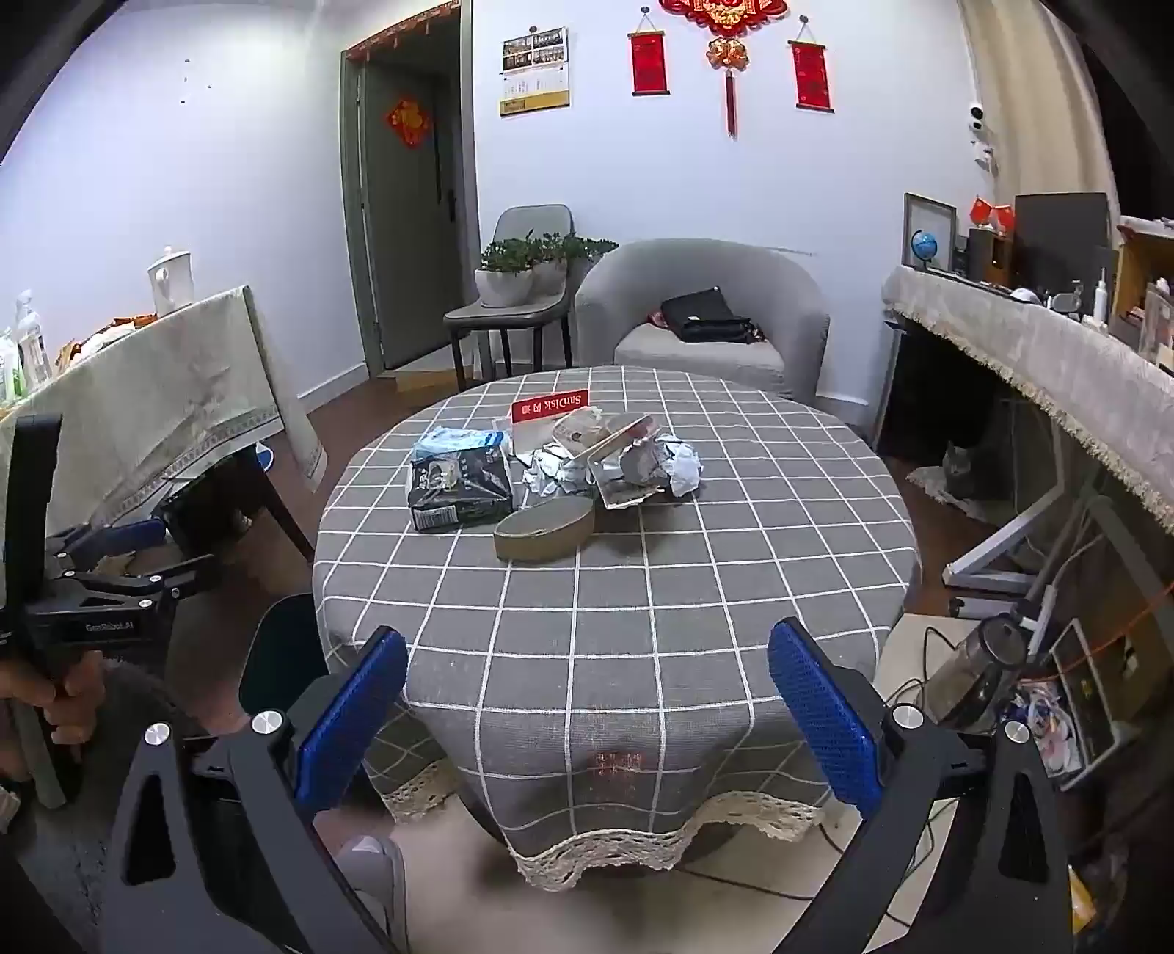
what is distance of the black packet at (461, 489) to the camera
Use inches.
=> 11.6 in
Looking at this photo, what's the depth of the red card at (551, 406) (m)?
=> 0.377 m
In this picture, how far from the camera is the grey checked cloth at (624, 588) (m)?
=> 0.249 m
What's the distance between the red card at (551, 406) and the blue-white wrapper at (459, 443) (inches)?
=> 3.3 in
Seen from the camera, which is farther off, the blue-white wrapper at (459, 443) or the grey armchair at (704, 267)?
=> The grey armchair
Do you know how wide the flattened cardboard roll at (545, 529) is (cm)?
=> 3.7 cm
